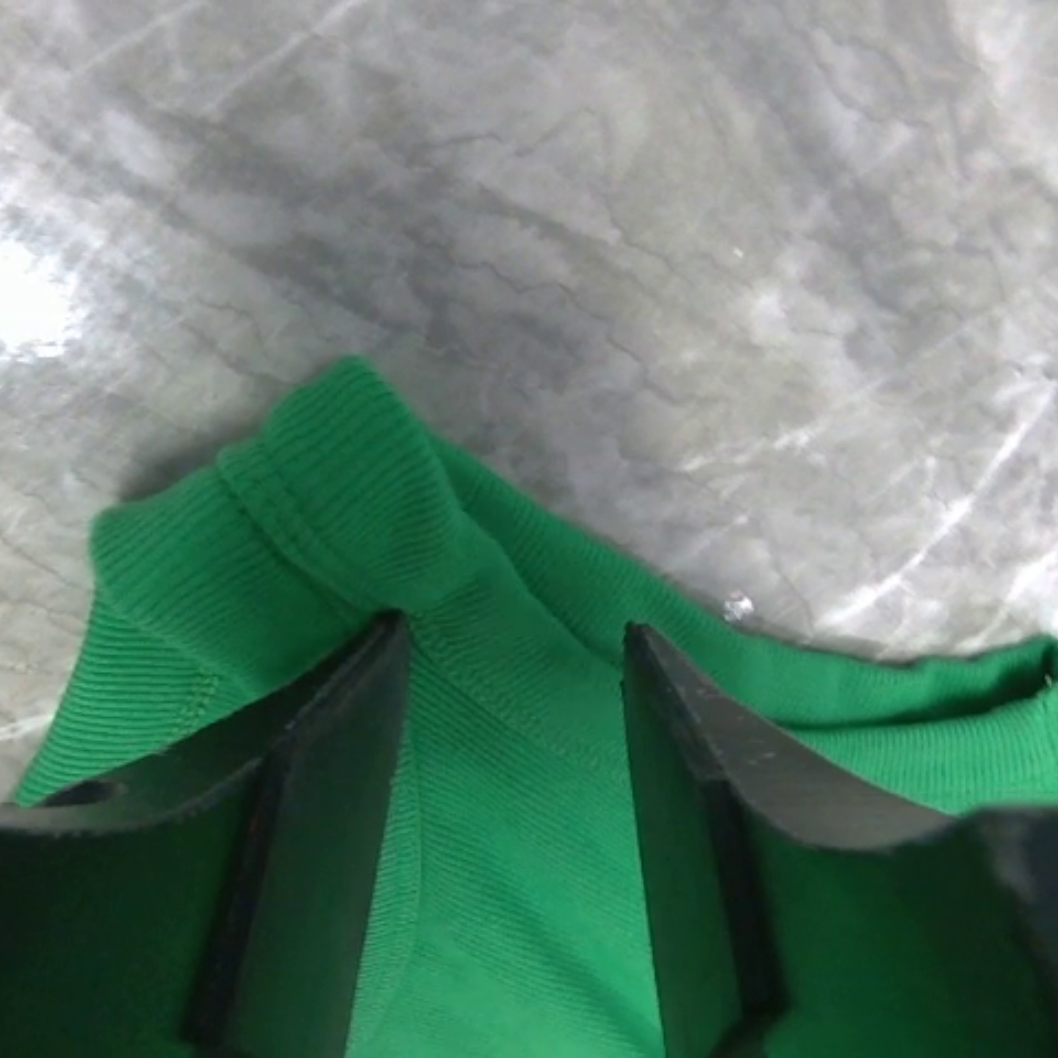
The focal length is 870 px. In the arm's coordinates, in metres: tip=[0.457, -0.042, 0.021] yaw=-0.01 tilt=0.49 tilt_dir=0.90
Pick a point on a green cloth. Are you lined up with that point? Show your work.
Green cloth: pixel (340, 516)
Where the gripper would land: (508, 629)
Error right in the image ≈ -0.026 m
Error up in the image ≈ 0.027 m
Image right, in the arm's axes = (cos(yaw), sin(yaw)) = (cos(-0.01), sin(-0.01)) = (1.000, -0.010)
Image up, in the arm's axes = (-sin(yaw), cos(yaw)) = (0.010, 1.000)
Move = error right × image right + error up × image up = -0.026 × (1.000, -0.010) + 0.027 × (0.010, 1.000) = (-0.026, 0.027) m
New position = tip + move = (0.457, -0.042) + (-0.026, 0.027) = (0.431, -0.015) m
Distance to move = √((-0.026)² + 0.027²) = 0.037 m
Lined up (within 0.02 m)? 0.037 ≥ 0.02, so no
